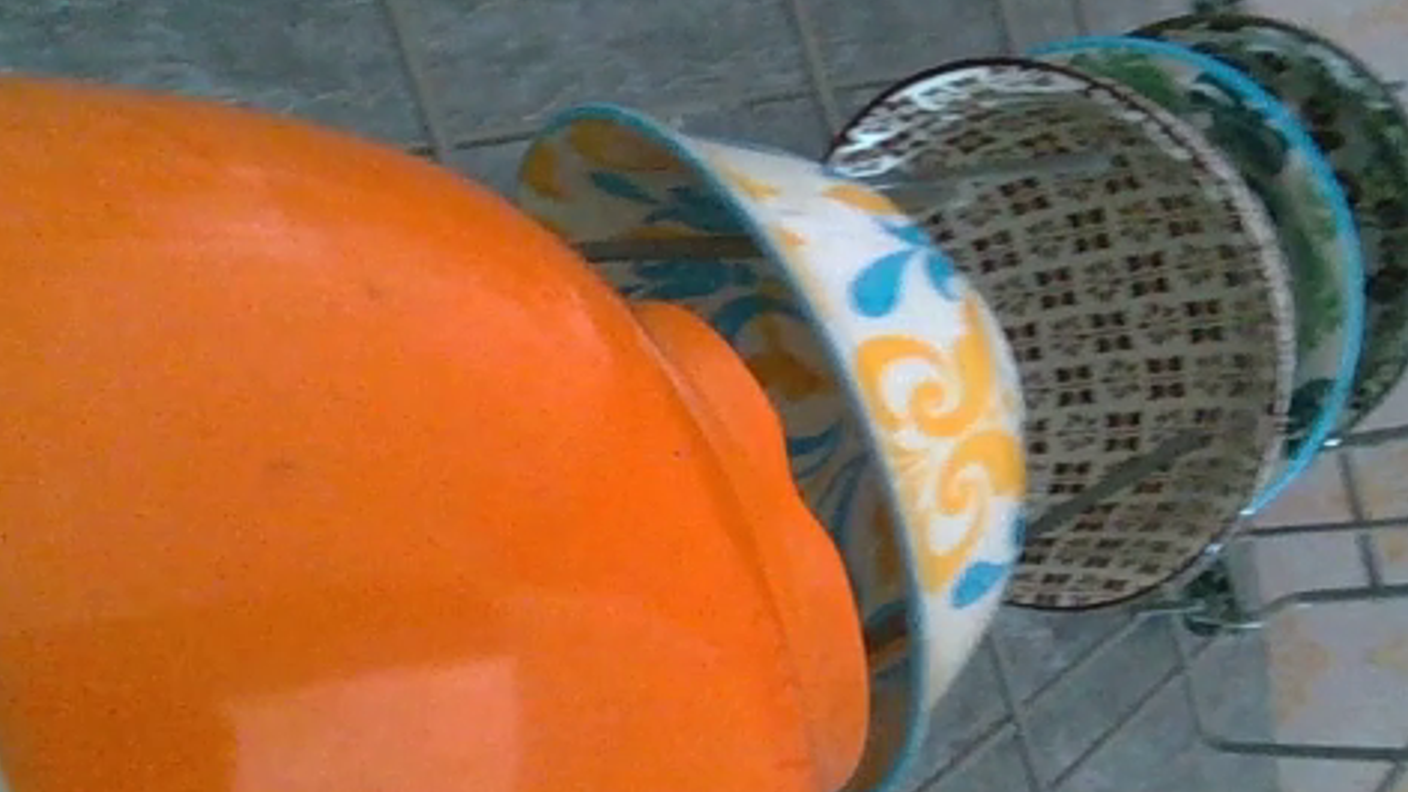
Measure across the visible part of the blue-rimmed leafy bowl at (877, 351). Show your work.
Physical size ≈ 8.3 cm
Opposite edges: (689, 135), (970, 655)
Size in the image = √((970 − 689)² + (655 − 135)²) = 591 px
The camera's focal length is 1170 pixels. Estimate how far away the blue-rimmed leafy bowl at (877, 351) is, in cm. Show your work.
Depth = focal length × physical size ÷ size in the image = 1170 × 8.3 ÷ 591 = 16.4 cm
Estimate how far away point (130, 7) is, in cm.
21.7
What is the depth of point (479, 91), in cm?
26.6
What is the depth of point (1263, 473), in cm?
21.3
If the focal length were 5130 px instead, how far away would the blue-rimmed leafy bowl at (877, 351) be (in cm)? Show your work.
Depth = focal length × physical size ÷ size in the image = 5130 × 8.3 ÷ 591 = 72.0 cm
